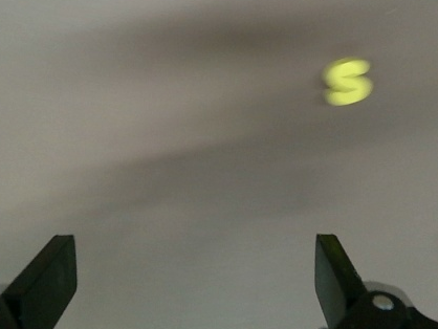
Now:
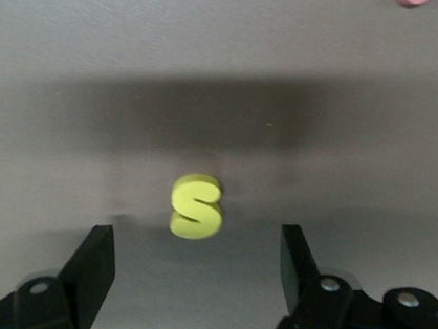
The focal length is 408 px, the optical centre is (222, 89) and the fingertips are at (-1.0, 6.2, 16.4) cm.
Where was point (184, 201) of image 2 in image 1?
[336, 79]
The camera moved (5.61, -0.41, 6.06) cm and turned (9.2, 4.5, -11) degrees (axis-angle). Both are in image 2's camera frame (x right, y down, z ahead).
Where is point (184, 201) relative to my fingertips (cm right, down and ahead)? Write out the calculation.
Same point in image 1: (336, 79)
Lens distortion: small
Corrected for the turn = (336, 79) rotated by (-9.2, -4.5, 11) degrees = (297, 163)
Shift in x = 297 - 184 = 113 px
Pixels from centre = 297 - 222 = 75 px
Depth = (focal length * move right - pixels from centre * move ahead) / shift = (408 * 5.61 - 75 * 6.06) / 113 = (2288.88 - 454.5) / 113 = 1834.38 / 113 = 16.2 cm
Right of the camera = (x - centre x) * depth / focal length = (184 - 222) * 16.2 / 408 = -1.5 cm
Down from the camera = (y - centre y) * depth / focal length = (201 - 89) * 16.2 / 408 = 4.4 cm
From the fingertips = (right, down, depth) - fingertips = (-1.5, 4.4, 16.2) - (-1.0, 6.2, 16.4) = (-0.5, -1.8, -0.2) cm
Between the fingers? maybe
